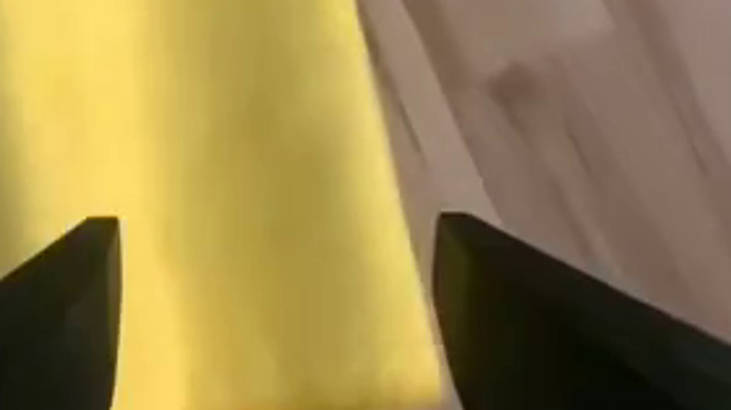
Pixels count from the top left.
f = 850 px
The spot at column 586, row 191 — depth? -> Its depth is about 21.0 cm.
Between the spot at column 578, row 155 and the spot at column 510, row 278, which is at greater depth? -> The spot at column 578, row 155 is the farther one.
depth from camera for the spot at column 559, row 173 -> Maybe 21.0 cm.
What depth does the camera see the spot at column 400, row 3 at? -> It's roughly 21.4 cm from the lens.
